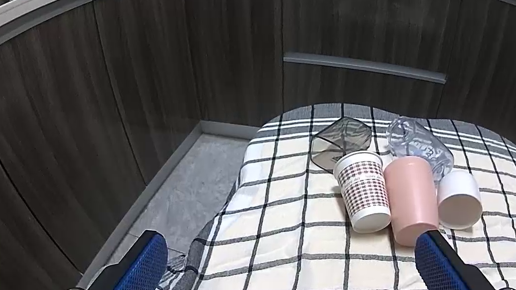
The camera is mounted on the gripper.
(1) If a pan meant to centre the pink cup at (407,176) went the wrong way, which edge of the view would the pink cup at (407,176) drift toward, left or right?
A) left B) right
Solution: B
(2) For someone facing the lens head-on, which arm, left or right, would have to reach across their body to touch the paper cup at (358,174)?
A) left B) right
Solution: B
